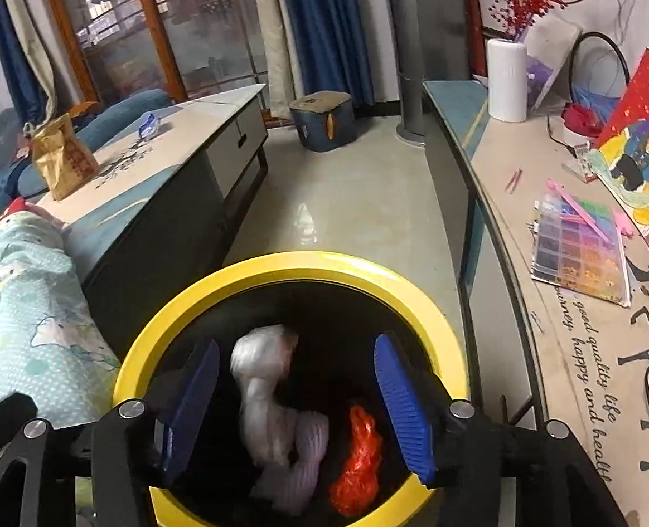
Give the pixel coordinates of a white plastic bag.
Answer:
(275, 414)

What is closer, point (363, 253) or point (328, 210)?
point (363, 253)

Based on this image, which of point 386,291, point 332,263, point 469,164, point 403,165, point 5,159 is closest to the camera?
point 386,291

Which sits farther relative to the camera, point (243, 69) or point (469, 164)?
point (243, 69)

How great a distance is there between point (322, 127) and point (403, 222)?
28.01 inches

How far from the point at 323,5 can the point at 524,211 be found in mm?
1583

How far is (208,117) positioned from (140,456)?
1254 millimetres

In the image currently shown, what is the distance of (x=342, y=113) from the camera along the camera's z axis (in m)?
1.578

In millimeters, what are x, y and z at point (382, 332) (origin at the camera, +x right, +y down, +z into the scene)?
(53, 62, 305)

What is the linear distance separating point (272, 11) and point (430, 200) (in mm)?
1277

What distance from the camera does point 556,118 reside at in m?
0.648

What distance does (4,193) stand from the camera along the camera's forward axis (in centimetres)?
143.7

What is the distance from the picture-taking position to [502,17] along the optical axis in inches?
22.88

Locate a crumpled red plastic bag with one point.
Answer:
(356, 463)

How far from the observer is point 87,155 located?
0.896m

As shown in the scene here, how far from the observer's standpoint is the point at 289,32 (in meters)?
1.533

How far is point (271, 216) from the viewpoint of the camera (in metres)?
1.314

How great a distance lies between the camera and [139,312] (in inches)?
26.86

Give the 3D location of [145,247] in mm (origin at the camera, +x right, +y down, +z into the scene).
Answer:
(-400, -36, 699)
